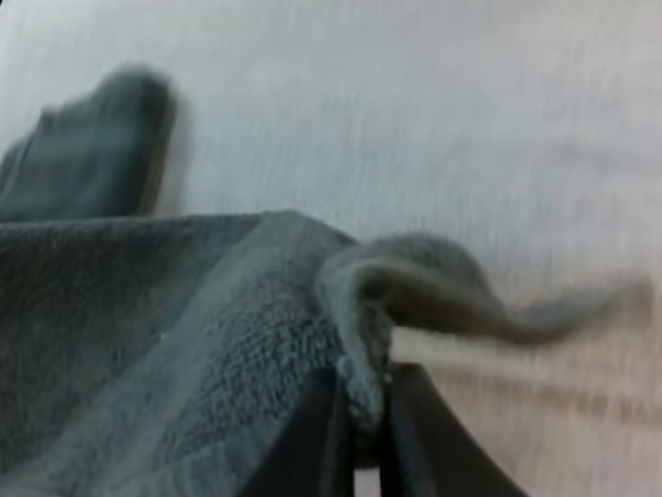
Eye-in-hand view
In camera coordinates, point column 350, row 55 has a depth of 55.1 centimetres.
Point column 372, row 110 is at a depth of 52.3 centimetres.
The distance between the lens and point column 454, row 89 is 49.5 centimetres.
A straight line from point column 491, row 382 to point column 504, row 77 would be 19.6 centimetres long.
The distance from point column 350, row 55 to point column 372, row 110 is 5.5 centimetres.
